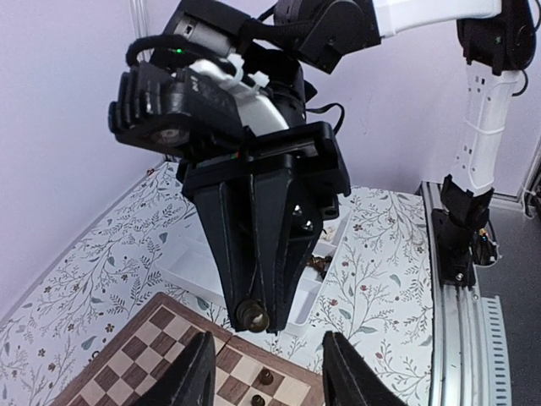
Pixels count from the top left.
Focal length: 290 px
In camera coordinates, the point at column 385, row 152 has a depth of 637 mm.
In camera coordinates, the point at column 451, row 157 has a depth of 586 mm.
In camera coordinates, the point at column 226, row 88 has a depth of 115 mm.
In camera coordinates, the point at column 155, row 123 has a depth of 90 mm.
In camera coordinates, the point at column 259, row 216 has a depth of 141 mm.
In camera coordinates, the point at column 390, row 126 has a depth of 596 mm.
The distance between the camera and the point at column 253, row 15 comes out to 550 mm.
The straight-line distance between the point at column 451, row 157 and the point at column 226, row 88 is 656 mm.
